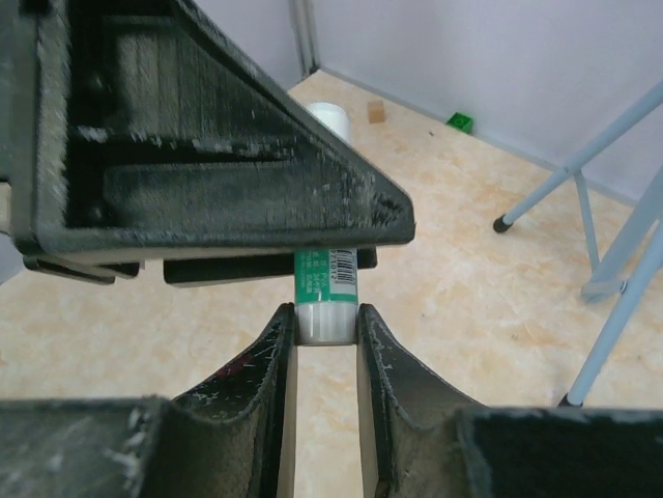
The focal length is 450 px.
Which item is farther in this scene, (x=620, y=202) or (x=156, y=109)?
(x=620, y=202)

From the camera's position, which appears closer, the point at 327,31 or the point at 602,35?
the point at 602,35

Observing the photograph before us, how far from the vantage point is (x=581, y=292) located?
0.474 metres

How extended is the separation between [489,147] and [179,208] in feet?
2.125

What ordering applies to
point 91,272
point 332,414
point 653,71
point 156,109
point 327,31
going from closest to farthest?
point 156,109 → point 91,272 → point 332,414 → point 653,71 → point 327,31

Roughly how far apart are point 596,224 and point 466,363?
27.0cm

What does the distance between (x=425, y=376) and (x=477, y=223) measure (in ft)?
1.742

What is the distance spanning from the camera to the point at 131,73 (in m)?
0.106

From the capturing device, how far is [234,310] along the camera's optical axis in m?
0.540

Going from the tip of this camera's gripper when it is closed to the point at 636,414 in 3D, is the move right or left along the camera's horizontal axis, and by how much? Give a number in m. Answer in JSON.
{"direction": "right", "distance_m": 0.023}

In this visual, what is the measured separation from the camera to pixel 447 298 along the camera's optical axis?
521 millimetres

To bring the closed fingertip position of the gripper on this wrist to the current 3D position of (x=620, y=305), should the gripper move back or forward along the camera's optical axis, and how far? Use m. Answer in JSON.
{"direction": "forward", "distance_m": 0.200}

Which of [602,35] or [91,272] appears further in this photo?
[602,35]

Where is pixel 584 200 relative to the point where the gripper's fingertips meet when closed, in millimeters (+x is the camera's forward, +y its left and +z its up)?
(297, -257, 70)

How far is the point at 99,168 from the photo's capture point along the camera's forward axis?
10.4 cm

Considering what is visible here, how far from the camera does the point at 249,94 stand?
0.359ft

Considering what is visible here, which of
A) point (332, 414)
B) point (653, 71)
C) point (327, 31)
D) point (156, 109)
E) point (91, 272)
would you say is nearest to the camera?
point (156, 109)

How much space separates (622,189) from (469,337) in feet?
1.081

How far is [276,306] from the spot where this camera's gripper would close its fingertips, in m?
0.397

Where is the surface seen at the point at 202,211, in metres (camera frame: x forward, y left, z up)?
(0.105, 0.030, 0.009)

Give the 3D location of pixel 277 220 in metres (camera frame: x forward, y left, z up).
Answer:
(0.108, 0.013, 0.007)

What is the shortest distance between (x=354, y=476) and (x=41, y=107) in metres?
0.411

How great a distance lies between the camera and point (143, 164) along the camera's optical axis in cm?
10.6

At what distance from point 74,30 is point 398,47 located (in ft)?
2.335

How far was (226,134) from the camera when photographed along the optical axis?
108 millimetres

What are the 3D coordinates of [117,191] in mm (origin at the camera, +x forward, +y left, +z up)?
(105, 50, 13)

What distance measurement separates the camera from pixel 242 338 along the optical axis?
1.694 ft
